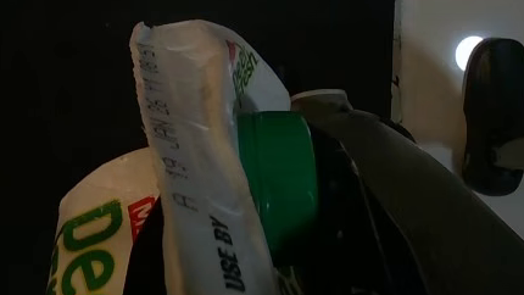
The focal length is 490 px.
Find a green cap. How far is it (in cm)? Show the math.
Pixel: (277, 173)
Edge pixels: (270, 111), (292, 254)
Span in the image = √((292 - 270)² + (254 - 111)²) = 145 px
Actual span ≈ 2.5 cm
Distance from the camera = focal length × actual span / span in the image = 490 × 2.5 / 145 = 8.4 cm
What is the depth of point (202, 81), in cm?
7.7
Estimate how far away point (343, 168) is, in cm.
8.2
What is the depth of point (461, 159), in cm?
60.5
